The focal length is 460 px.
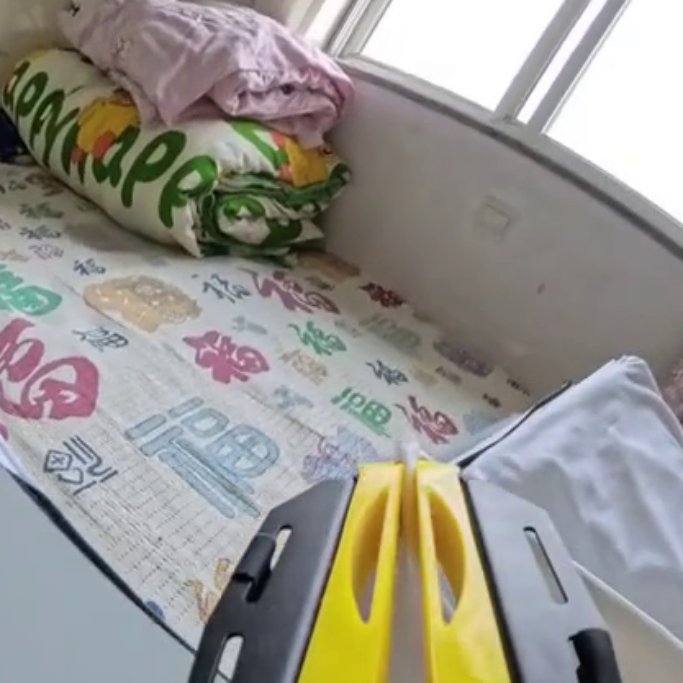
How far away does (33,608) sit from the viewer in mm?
383

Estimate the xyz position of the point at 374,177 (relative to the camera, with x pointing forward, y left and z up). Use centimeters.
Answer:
(194.3, -12.3, 70.1)

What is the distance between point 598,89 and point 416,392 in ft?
5.394

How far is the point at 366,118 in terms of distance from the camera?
189.0cm

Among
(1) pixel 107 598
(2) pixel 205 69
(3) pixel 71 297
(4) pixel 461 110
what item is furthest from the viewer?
(4) pixel 461 110

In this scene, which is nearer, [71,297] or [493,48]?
[71,297]

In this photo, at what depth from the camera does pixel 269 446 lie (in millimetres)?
826

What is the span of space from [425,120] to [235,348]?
1.278 meters

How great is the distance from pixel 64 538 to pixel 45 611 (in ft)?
0.330

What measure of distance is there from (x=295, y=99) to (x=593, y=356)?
147.3cm

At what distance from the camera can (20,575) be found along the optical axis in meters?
0.409

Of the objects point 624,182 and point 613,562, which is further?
point 624,182

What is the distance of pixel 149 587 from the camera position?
0.483 metres

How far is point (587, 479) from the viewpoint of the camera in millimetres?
543

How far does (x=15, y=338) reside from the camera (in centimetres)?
78.8

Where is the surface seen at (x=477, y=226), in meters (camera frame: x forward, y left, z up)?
(1.781, -0.521, 0.470)

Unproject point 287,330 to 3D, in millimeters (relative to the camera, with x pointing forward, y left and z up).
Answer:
(1312, 152, 35)

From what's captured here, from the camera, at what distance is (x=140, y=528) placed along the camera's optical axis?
55.4 centimetres

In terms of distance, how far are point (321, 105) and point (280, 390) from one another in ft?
4.164

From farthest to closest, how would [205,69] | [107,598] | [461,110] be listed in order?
1. [461,110]
2. [205,69]
3. [107,598]

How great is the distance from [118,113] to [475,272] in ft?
4.758

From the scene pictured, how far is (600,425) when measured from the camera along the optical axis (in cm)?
61.2

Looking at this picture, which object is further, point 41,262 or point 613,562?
point 41,262
